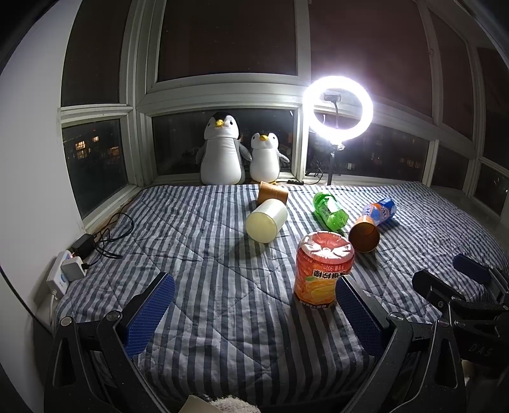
Q1. Now find how far the green bottle located at x=329, y=211 is from the blue-orange bottle located at x=380, y=211.
A1. 6.2 in

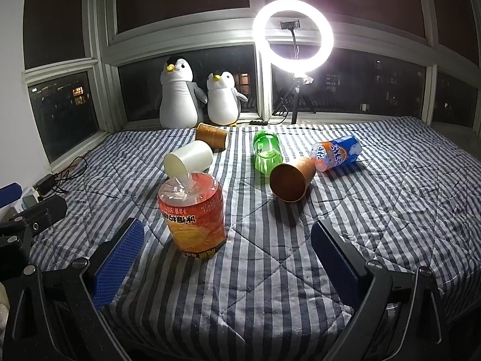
Q2. Now find how far the brown cup located at x=291, y=177 is from the green bottle located at x=268, y=151.
A2. 3.3 in

